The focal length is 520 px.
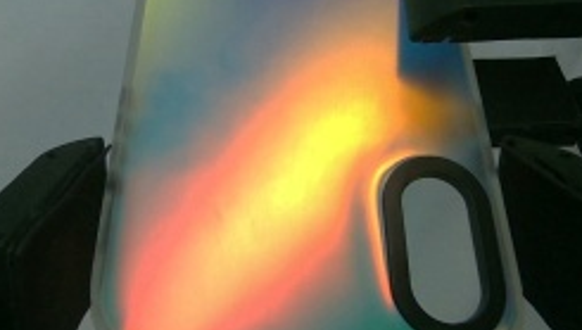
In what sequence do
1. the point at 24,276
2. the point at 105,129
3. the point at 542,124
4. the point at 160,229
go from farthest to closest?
the point at 105,129 → the point at 542,124 → the point at 160,229 → the point at 24,276

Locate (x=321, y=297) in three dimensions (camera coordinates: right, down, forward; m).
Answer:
(0.005, 0.021, 0.083)

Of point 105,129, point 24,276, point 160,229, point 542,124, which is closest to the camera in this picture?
point 24,276

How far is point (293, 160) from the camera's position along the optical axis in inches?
3.54

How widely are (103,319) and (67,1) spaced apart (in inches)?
10.67

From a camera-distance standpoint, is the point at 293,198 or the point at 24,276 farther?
the point at 293,198

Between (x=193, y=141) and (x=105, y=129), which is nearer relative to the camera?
(x=193, y=141)

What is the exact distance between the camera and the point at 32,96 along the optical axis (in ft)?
0.889

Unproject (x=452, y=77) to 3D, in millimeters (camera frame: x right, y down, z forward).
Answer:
(29, -16, 96)

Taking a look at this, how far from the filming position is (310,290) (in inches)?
3.29

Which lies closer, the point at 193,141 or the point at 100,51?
the point at 193,141

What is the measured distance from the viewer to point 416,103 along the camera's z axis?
0.308ft

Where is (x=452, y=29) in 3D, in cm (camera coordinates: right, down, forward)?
(2.7, -2.3, 8.8)

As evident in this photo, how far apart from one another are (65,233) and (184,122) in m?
0.028

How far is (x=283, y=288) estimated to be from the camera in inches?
3.28

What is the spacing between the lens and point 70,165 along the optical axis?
3.18 inches

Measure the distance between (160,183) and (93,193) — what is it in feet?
0.036

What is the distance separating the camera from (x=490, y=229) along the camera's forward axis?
0.288 feet

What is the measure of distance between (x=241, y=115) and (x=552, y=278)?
0.056m

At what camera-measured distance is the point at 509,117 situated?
11.1 centimetres

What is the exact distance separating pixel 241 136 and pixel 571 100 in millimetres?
74

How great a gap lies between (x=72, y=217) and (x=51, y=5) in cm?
26.6

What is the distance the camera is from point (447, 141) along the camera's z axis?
0.092m
